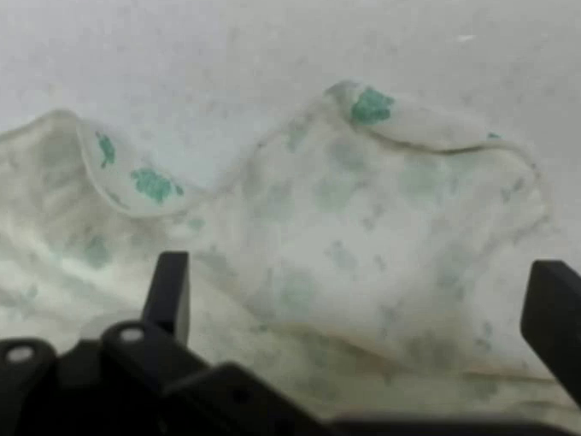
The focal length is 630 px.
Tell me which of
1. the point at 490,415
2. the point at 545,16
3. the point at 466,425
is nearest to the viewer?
the point at 466,425

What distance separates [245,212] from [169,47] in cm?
5.9

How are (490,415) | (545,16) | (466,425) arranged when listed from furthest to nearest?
(490,415) → (545,16) → (466,425)

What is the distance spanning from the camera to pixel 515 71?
0.203m

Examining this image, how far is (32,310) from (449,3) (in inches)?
7.06

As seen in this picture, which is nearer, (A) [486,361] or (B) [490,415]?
(A) [486,361]

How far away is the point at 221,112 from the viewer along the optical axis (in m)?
0.207

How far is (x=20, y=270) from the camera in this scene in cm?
21.9

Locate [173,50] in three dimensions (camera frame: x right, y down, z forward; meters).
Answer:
(-0.038, -0.054, 0.200)

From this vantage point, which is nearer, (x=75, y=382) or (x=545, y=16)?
(x=75, y=382)

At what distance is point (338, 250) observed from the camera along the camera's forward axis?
0.209 meters

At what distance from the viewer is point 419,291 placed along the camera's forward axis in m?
0.209

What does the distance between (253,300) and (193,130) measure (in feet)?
0.198

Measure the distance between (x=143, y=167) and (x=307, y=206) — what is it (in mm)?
58

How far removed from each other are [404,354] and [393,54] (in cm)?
9.7

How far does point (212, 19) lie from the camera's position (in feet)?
0.647

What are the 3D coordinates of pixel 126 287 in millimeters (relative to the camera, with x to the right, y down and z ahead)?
(-60, 25, 226)

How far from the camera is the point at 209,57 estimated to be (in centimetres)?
20.1

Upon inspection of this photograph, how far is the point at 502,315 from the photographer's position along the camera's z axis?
0.685ft

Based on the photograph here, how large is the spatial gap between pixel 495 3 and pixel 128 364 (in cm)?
15.7

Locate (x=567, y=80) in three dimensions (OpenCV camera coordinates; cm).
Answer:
(8.7, -4.3, 20.4)

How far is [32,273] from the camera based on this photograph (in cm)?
22.0

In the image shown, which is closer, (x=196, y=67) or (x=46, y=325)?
(x=196, y=67)
